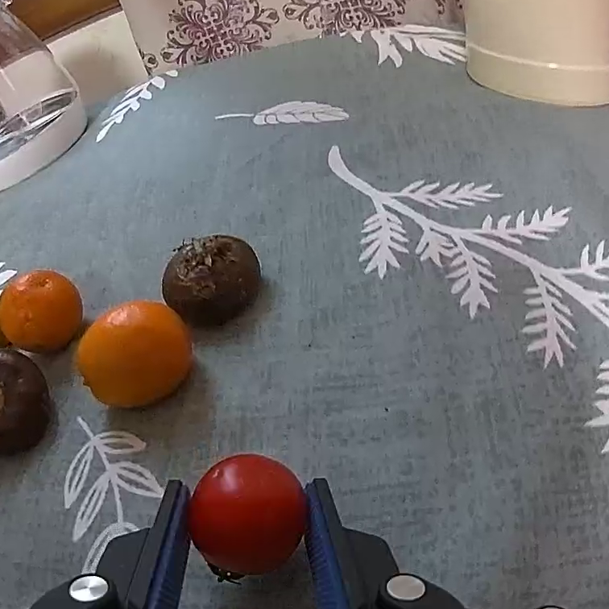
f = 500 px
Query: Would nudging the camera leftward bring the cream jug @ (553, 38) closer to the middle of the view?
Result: No
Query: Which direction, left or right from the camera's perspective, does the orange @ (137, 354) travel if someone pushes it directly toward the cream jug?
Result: Right
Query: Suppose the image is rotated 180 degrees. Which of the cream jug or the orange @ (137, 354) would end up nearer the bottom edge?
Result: The cream jug
